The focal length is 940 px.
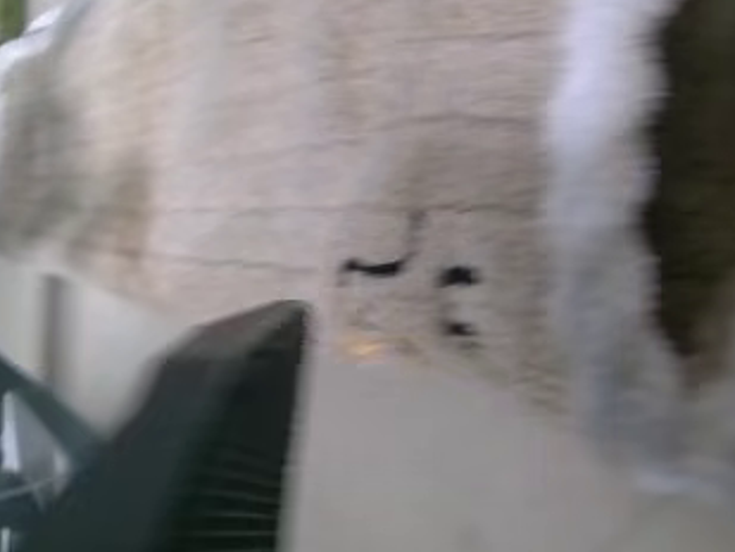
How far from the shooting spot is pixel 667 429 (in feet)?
0.303

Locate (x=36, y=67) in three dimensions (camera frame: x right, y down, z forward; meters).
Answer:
(-0.121, -0.077, 0.355)

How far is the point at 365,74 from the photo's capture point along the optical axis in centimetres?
14.3

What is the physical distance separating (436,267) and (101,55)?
0.660 ft

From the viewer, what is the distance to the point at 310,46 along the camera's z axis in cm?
16.3

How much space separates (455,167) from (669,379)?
1.64 inches

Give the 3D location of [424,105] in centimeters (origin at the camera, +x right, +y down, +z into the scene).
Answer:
(0.8, -2.3, 12.7)

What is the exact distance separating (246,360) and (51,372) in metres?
0.378

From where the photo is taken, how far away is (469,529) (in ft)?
0.506

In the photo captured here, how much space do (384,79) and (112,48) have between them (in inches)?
6.65

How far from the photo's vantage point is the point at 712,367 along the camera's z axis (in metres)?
0.088

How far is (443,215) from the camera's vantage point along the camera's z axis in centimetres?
12.2

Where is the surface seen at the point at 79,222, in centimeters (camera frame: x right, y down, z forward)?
(-9.3, -1.8, 31.4)

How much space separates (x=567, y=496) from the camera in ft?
0.430

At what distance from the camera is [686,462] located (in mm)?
93

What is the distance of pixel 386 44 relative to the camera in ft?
0.448
